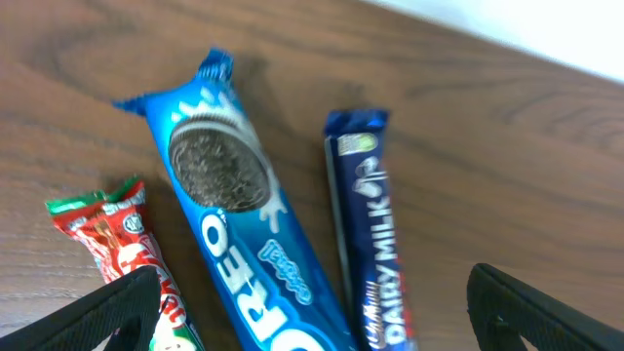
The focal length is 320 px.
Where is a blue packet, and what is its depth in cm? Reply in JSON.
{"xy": [380, 313], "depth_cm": 15.9}
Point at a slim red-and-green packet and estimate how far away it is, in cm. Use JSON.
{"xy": [100, 218], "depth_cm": 13.8}
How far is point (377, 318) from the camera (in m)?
0.159
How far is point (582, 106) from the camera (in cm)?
24.0
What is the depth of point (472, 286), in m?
0.091
